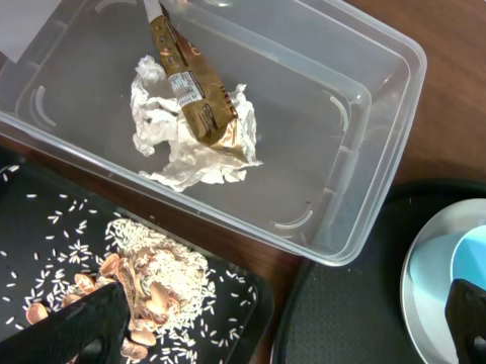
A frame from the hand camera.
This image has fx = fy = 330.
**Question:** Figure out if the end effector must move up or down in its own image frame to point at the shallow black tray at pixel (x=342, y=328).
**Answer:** down

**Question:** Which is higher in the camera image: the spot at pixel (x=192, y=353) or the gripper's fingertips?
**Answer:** the gripper's fingertips

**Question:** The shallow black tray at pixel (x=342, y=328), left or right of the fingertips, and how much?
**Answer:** 49 millimetres to the right

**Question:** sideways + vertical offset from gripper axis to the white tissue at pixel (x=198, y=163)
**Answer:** 73 millimetres to the left, then 30 millimetres down

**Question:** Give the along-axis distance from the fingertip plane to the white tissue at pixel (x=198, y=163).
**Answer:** 173 millimetres

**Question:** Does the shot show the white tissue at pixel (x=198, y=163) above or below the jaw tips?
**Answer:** above

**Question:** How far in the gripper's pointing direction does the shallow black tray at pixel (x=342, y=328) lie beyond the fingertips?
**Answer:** 145 millimetres

